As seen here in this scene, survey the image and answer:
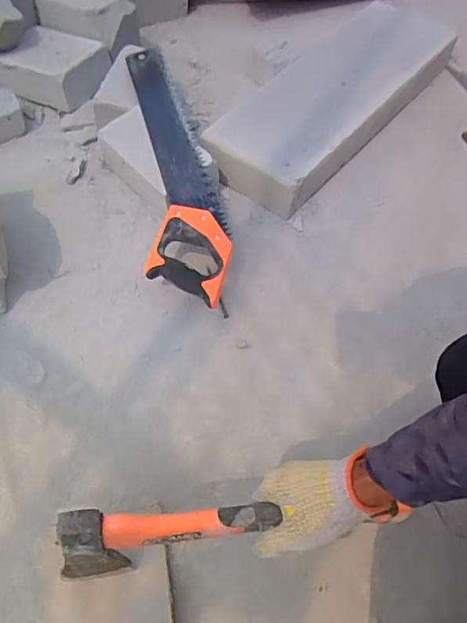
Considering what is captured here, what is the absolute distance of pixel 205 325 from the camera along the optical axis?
74.4 centimetres

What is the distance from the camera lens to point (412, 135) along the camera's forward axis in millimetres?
965

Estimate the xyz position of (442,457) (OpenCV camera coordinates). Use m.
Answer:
(0.165, 0.116, 0.421)

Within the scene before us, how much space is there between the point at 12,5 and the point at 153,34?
1.040ft

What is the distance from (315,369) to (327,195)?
32.1 centimetres

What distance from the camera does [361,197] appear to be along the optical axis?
2.903 ft

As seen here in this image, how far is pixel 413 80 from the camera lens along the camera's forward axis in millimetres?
954

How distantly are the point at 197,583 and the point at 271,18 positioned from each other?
1.11 meters

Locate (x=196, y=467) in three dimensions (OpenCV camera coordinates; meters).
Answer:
(-0.048, 0.196, 0.637)

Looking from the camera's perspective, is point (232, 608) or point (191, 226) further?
point (191, 226)

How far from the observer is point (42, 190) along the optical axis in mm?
899

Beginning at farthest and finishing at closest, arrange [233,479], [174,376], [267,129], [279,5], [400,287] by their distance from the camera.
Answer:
[279,5]
[267,129]
[400,287]
[174,376]
[233,479]

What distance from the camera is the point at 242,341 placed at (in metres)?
0.73

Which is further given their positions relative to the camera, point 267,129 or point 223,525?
point 267,129

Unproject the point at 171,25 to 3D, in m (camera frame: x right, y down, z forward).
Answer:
(-0.147, -0.666, 1.179)

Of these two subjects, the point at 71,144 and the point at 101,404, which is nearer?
the point at 101,404

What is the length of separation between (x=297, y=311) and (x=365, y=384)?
5.51 inches

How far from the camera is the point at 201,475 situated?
2.073 ft

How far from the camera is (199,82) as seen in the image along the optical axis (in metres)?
1.05

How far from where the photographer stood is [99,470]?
624 mm

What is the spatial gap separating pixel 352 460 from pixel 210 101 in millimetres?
809

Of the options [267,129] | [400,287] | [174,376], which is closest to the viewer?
[174,376]

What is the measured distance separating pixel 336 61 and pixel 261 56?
148 millimetres
